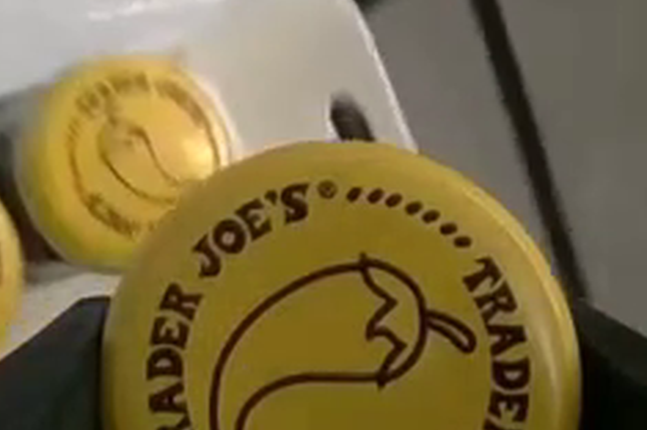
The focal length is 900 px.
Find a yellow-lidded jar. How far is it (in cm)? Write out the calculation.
Pixel: (128, 128)
Edge pixels: (35, 227), (189, 73)
Size in the image = sqrt((189 - 35)^2 + (227 - 73)^2) = 218 px
Actual size ≈ 5.0 cm
Depth = focal length * actual size / size in the image = 900 * 5.0 / 218 = 20.6 cm
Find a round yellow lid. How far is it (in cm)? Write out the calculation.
Pixel: (348, 387)
Edge pixels: (105, 388), (579, 388)
Size in the image = 579 - 105 = 474 px
Actual size ≈ 4.5 cm
Depth = focal length * actual size / size in the image = 900 * 4.5 / 474 = 8.5 cm
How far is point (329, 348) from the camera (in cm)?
8.7
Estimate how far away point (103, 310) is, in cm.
9.8
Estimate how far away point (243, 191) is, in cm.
9.1
